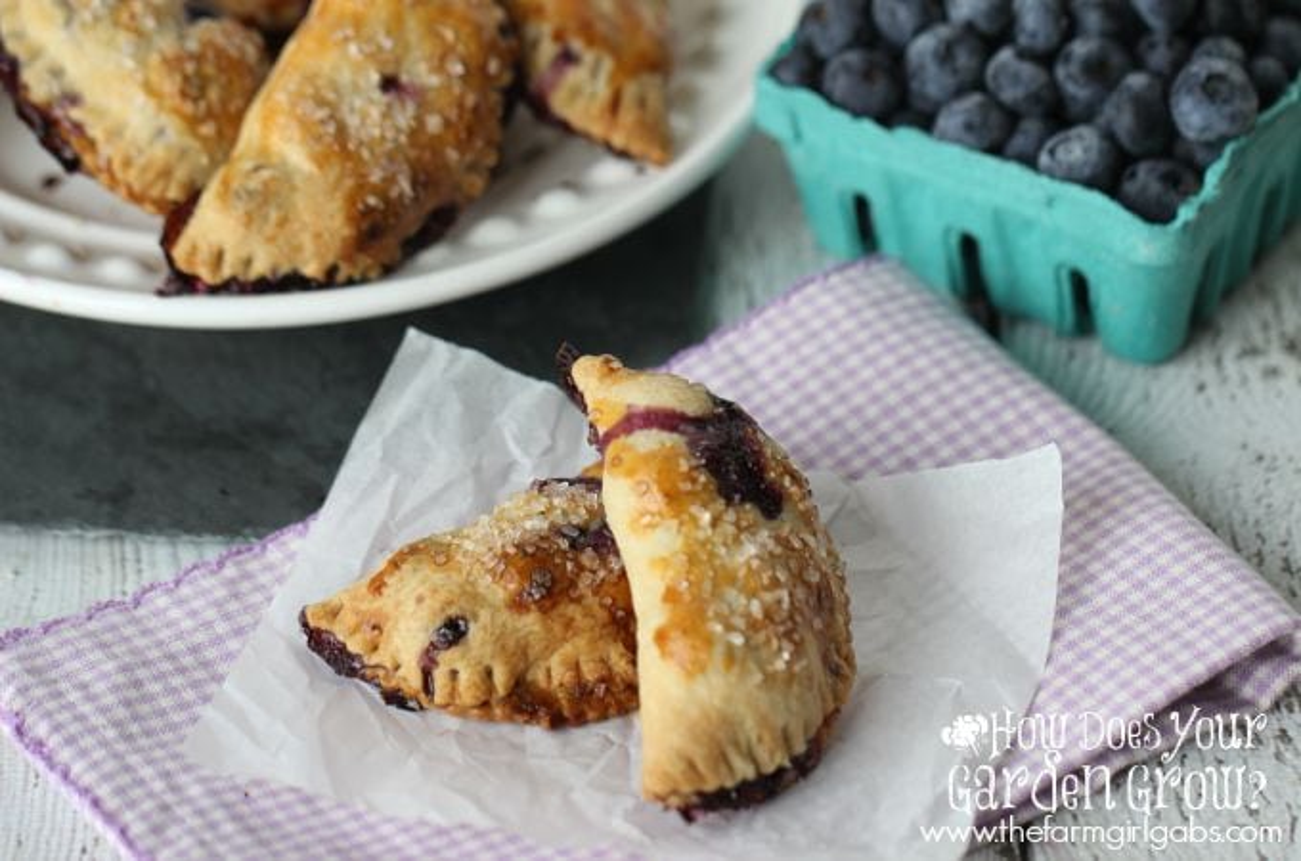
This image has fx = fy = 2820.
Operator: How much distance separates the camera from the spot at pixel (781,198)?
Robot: 74.7 centimetres
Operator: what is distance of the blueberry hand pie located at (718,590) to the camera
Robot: 53.8 centimetres
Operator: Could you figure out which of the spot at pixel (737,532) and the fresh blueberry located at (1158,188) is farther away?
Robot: the fresh blueberry located at (1158,188)
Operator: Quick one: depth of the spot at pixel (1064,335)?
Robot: 69.2 centimetres
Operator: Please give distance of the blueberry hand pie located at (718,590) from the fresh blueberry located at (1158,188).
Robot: 16.3 centimetres
